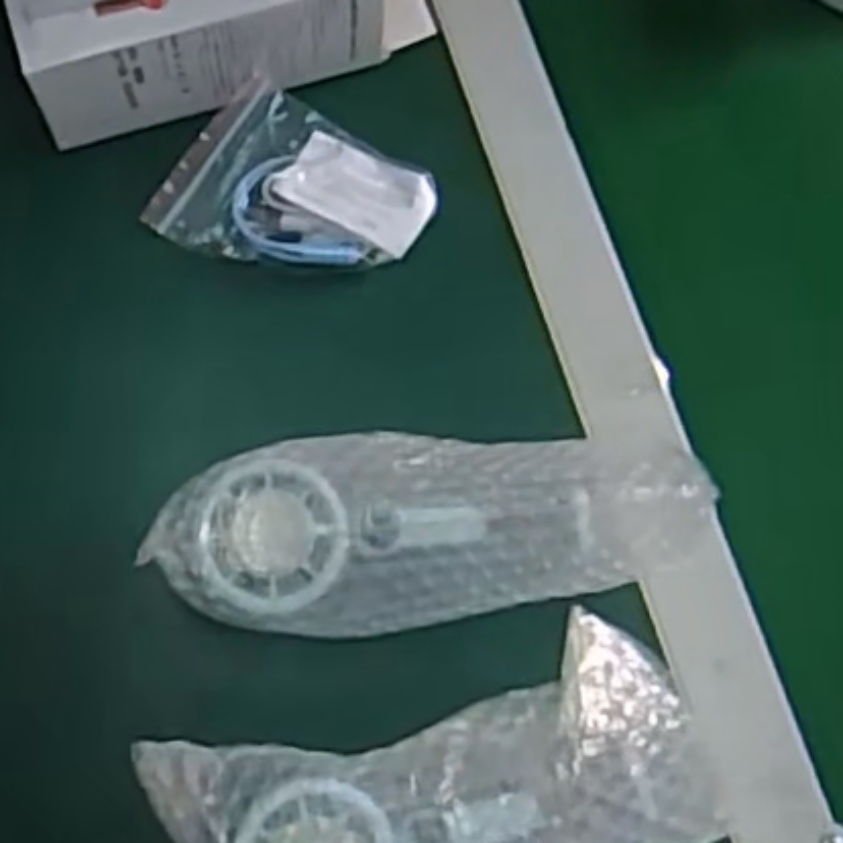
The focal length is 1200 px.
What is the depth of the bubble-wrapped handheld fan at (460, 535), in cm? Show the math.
Endpoints: (148, 531), (703, 531)
True size ≈ 21.5 cm
Apparent size = 703 - 148 = 555 px
Distance = focal length × true size / apparent size = 1200 × 21.5 / 555 = 46.5 cm
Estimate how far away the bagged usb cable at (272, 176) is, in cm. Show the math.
Endpoints: (196, 139), (406, 258)
True size ≈ 11.3 cm
Apparent size = √((406 - 196)² + (258 - 139)²) = 241 px
Distance = focal length × true size / apparent size = 1200 × 11.3 / 241 = 56.3 cm
